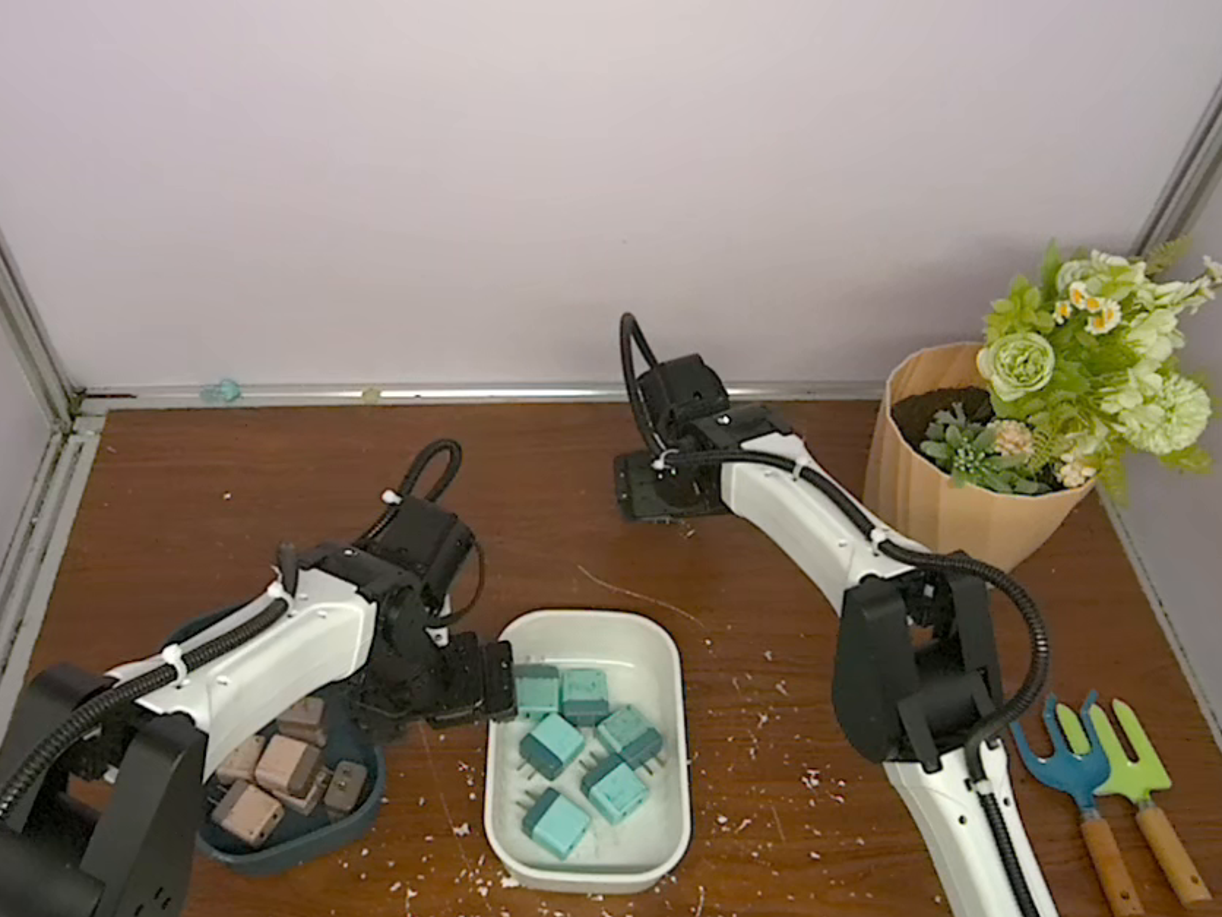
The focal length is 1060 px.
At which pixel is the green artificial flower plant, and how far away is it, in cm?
(1082, 380), 86.3 cm
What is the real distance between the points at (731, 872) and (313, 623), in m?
0.467
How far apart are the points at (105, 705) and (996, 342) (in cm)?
74.3
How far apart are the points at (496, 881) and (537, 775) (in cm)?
9.6
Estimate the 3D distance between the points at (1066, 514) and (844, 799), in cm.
32.8
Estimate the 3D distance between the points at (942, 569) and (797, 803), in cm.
32.0
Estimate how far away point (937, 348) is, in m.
1.026
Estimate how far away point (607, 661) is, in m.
1.000
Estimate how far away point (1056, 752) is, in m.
0.941
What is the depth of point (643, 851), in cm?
88.6
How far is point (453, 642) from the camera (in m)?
0.845
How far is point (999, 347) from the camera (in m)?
0.884
